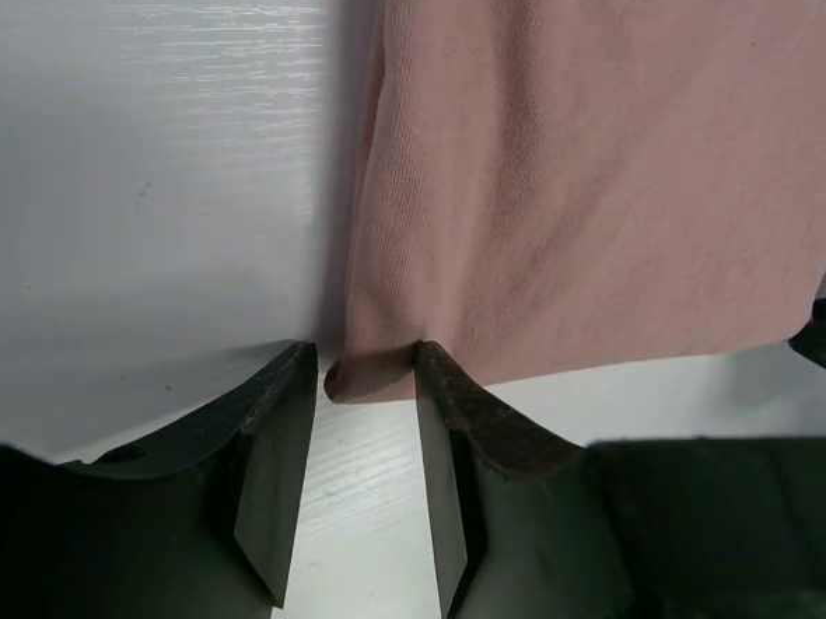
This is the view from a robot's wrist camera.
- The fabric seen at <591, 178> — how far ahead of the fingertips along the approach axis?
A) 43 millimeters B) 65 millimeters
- A
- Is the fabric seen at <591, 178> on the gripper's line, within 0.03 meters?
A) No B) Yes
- A
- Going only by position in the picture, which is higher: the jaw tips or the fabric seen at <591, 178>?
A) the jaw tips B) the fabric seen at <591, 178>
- B
